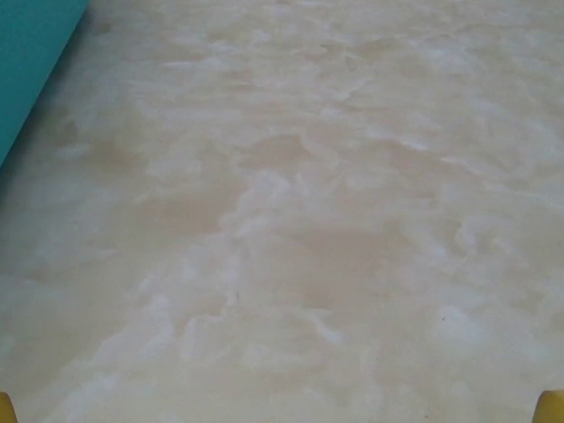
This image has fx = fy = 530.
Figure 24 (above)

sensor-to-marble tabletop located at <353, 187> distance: 0.252 metres
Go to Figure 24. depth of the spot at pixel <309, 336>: 0.196 metres
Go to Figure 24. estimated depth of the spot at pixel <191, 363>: 0.188 metres
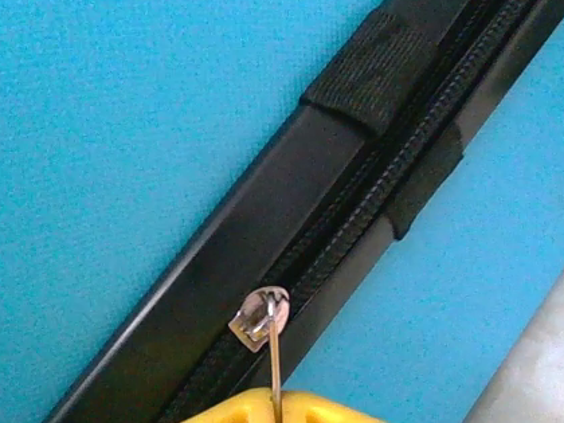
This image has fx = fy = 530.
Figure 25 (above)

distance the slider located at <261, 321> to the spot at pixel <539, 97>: 0.097 metres
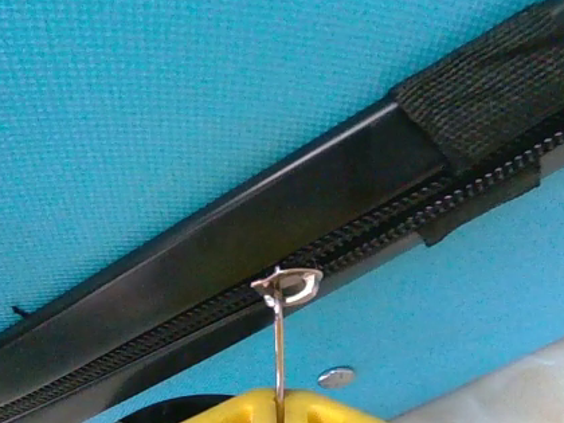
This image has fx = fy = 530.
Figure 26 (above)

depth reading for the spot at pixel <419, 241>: 0.089 metres
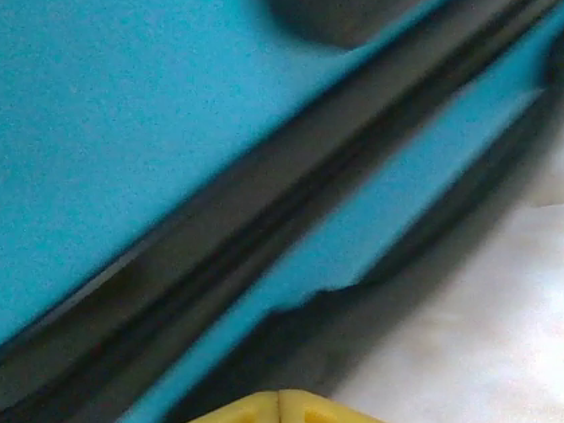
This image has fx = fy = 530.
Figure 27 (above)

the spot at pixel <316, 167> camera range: 0.116 metres
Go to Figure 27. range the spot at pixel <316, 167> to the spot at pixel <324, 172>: 0.003 metres
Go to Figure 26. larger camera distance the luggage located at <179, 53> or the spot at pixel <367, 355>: The spot at pixel <367, 355>
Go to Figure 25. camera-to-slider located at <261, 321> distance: 0.092 metres
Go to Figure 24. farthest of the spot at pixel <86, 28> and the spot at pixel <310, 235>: The spot at pixel <86, 28>
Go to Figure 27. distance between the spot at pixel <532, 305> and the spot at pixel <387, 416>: 0.071 metres
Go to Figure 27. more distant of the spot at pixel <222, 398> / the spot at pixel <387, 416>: The spot at pixel <387, 416>
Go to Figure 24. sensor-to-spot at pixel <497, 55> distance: 0.337 metres
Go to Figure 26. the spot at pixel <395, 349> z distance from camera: 0.134 metres
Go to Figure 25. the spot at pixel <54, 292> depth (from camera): 0.080 metres
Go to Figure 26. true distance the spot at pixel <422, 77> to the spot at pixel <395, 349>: 0.083 metres
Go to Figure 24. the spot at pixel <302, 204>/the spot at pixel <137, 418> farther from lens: The spot at pixel <302, 204>
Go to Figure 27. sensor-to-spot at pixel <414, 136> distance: 0.137 metres
